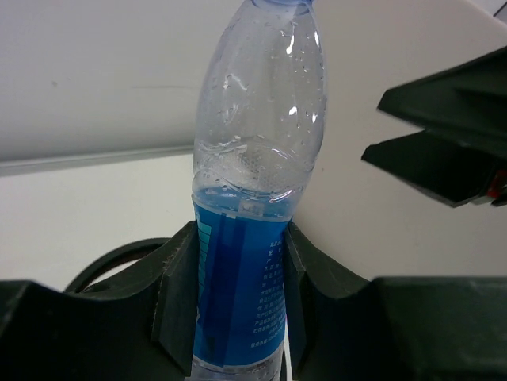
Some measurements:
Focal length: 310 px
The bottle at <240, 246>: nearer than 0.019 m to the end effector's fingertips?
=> Nope.
